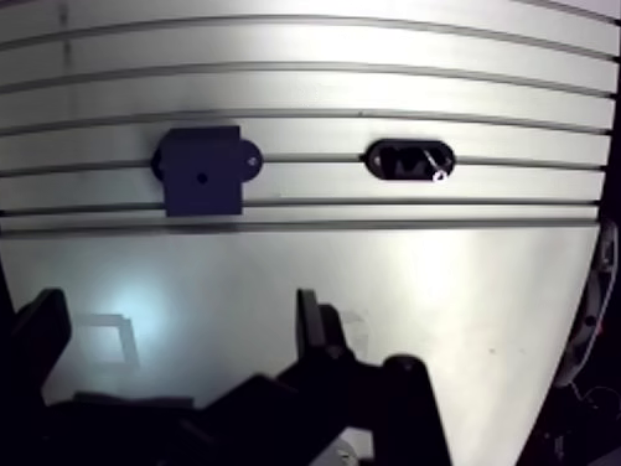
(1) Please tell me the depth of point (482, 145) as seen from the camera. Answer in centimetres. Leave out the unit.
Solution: 52.9
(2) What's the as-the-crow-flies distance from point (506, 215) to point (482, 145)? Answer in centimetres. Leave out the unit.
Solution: 9.9
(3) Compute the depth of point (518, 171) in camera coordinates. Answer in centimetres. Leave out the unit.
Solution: 54.7
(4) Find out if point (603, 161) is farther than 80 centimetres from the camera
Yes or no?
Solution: no
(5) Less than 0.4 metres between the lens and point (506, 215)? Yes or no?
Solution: no
